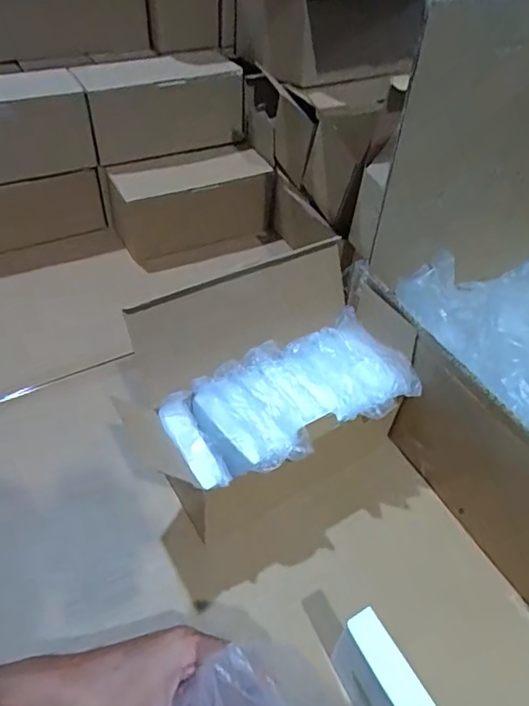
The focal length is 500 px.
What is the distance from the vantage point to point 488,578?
0.42 m

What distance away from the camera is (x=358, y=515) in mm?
472

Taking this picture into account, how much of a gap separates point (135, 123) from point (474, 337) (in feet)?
1.66

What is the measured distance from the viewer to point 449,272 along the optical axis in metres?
0.52

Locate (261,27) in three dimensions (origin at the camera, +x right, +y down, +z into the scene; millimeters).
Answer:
(-3, -434, 671)

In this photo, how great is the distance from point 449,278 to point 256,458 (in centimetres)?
27.7

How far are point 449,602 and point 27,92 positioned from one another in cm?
67.4

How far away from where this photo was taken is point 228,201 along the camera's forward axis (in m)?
0.71

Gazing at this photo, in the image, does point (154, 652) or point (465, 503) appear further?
point (465, 503)

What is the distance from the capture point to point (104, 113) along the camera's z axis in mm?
635

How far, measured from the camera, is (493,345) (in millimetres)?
472

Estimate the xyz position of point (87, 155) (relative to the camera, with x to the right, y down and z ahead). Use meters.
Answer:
(-0.229, -0.255, 0.651)

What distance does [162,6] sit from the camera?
69.9 centimetres

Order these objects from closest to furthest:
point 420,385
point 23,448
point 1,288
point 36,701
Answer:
point 36,701
point 420,385
point 23,448
point 1,288

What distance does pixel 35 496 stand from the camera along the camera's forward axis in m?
0.47

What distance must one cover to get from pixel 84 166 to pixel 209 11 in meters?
0.30

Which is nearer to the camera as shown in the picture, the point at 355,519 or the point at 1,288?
the point at 355,519

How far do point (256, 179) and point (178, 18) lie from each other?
0.27m

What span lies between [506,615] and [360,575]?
0.12 meters

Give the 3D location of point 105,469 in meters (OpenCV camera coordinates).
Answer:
(-0.152, 0.112, 0.484)

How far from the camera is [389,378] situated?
0.45 meters

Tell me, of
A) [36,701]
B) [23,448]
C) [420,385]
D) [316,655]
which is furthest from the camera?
[23,448]

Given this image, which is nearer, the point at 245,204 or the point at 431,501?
the point at 431,501
